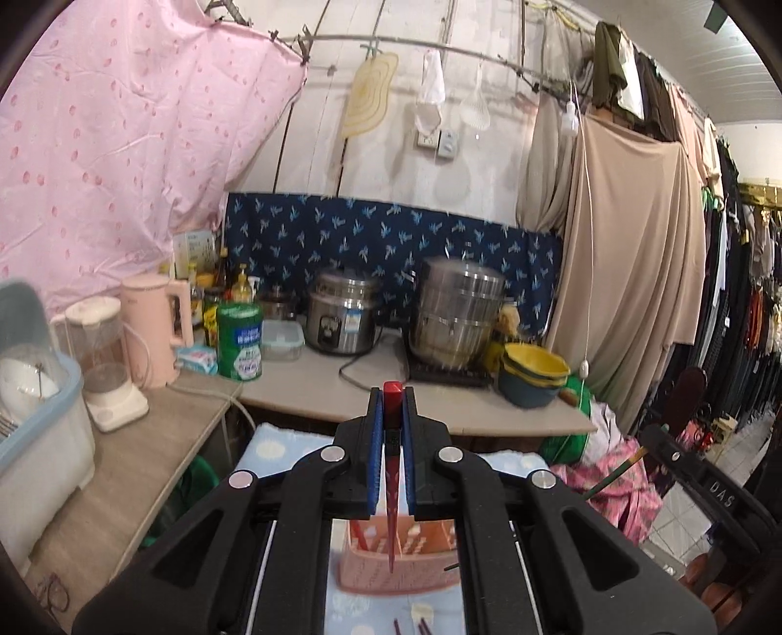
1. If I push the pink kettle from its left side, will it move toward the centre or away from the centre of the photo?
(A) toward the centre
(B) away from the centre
(A)
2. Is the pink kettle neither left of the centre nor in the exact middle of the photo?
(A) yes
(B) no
(B)
